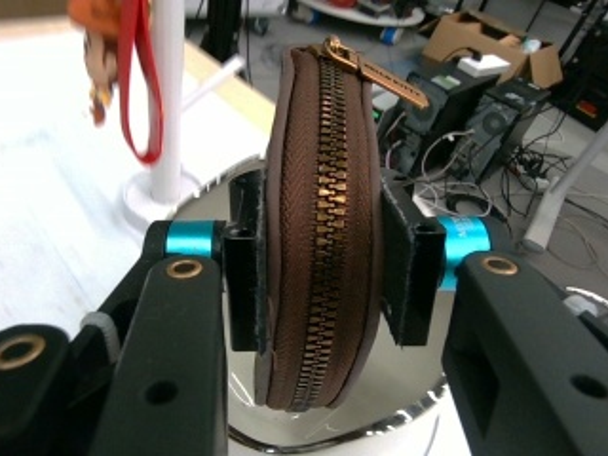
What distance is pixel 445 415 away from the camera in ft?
0.753

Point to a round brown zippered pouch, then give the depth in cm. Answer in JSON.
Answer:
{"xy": [323, 217], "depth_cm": 9.4}

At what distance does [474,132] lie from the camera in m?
1.492

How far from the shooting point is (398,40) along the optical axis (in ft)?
8.821

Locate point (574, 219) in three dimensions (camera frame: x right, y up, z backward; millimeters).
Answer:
(1031, 33, -1616)

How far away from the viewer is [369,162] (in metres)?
0.101

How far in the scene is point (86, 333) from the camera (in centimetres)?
6.6

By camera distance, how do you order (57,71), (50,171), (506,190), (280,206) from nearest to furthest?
1. (280,206)
2. (50,171)
3. (57,71)
4. (506,190)

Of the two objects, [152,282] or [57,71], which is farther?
[57,71]

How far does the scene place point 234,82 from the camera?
1.502ft

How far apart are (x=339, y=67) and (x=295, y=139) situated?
2.9cm

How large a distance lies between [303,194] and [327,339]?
3.5 centimetres

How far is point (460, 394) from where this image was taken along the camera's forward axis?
78mm

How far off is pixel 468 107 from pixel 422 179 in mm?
294

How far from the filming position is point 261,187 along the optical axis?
10.1 cm

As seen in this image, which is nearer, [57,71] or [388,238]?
[388,238]

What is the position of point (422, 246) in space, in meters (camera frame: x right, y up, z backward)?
(0.024, -0.004, -0.086)

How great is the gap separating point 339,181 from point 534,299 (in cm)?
4.7
